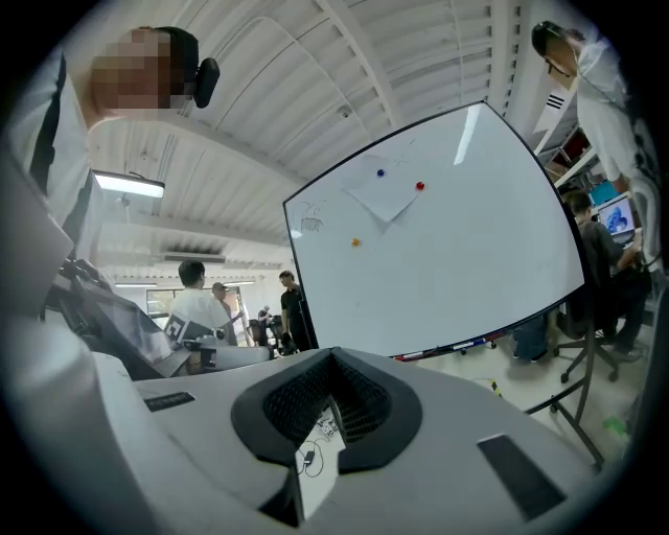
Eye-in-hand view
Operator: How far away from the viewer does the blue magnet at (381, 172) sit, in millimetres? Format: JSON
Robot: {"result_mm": 581}
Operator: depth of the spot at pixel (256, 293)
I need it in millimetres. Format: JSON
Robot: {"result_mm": 4948}
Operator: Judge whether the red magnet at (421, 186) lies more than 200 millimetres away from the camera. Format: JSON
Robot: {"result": true}
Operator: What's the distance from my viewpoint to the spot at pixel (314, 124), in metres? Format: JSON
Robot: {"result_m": 1.382}
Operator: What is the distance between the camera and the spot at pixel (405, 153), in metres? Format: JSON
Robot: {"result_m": 0.532}
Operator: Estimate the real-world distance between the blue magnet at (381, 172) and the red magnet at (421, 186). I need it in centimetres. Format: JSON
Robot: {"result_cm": 17.6}
